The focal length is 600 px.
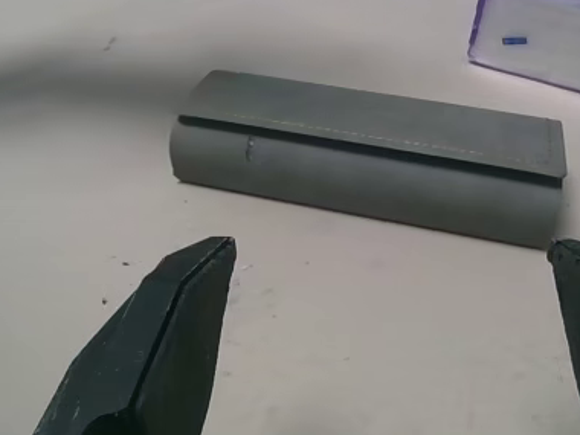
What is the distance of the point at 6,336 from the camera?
189 millimetres

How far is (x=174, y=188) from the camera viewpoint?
0.804 feet

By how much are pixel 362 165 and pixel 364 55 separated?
5.26 inches

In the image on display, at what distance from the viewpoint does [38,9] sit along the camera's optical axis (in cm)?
38.4

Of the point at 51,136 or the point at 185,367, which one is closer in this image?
the point at 185,367

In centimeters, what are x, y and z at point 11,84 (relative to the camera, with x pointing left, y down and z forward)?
(14.0, -6.7, 31.0)

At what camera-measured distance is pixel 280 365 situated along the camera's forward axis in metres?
0.180

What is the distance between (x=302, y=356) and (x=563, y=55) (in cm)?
22.5

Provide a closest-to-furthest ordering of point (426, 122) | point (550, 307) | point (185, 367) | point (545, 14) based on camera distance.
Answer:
1. point (185, 367)
2. point (550, 307)
3. point (426, 122)
4. point (545, 14)

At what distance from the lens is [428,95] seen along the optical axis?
12.00 inches

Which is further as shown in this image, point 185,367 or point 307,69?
point 307,69

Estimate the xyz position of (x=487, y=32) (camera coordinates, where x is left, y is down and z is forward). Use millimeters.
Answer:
(-109, -102, 320)

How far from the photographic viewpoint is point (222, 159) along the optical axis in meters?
0.240

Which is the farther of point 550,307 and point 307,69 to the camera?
point 307,69

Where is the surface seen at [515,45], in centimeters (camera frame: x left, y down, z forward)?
(-12.2, -9.4, 31.4)

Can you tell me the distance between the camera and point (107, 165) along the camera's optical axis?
10.11 inches

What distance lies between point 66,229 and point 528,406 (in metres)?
0.169

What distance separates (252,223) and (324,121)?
48mm

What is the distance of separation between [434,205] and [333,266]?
4.6 centimetres

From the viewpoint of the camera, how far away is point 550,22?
0.299 meters

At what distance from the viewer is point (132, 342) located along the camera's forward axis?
0.088m

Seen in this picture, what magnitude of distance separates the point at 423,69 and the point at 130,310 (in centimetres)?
27.1

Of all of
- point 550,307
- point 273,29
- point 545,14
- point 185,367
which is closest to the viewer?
point 185,367
